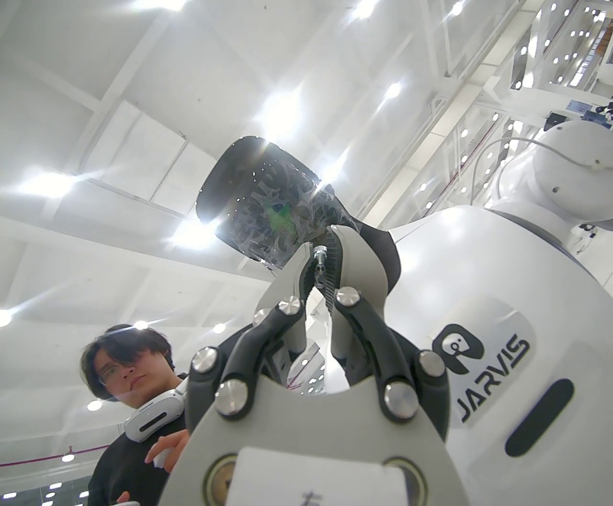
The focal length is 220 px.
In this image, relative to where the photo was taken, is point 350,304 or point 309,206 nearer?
point 350,304

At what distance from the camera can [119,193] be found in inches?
88.94

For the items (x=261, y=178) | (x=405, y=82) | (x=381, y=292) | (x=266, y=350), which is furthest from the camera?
(x=405, y=82)

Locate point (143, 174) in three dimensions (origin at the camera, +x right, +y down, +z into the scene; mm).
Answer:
(-1974, -673, 2322)

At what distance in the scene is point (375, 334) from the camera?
71mm

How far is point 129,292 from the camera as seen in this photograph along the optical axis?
2.769 m

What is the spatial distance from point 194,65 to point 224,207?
2.697 m

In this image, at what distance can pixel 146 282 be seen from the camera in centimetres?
279.8

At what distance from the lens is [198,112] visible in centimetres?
230.2

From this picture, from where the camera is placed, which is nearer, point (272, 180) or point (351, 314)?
point (351, 314)

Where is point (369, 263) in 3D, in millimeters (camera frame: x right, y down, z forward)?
(21, 13, 101)

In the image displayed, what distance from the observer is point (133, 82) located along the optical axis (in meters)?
1.960

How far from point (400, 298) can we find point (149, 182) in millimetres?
3040

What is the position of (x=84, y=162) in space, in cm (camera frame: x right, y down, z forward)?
(-232.0, -71.3, 205.9)

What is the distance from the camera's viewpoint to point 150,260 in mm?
2682

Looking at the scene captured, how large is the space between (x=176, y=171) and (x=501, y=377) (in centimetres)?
306.7

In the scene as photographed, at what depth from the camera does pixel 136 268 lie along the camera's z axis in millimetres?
2655

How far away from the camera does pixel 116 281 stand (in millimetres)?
2618

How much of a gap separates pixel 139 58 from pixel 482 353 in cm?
300.8

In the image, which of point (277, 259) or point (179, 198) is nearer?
point (277, 259)

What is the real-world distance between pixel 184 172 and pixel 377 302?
9.962ft

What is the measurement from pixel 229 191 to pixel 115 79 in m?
2.725

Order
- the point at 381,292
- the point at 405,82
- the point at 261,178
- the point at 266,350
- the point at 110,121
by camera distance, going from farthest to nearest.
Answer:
the point at 405,82, the point at 110,121, the point at 261,178, the point at 381,292, the point at 266,350
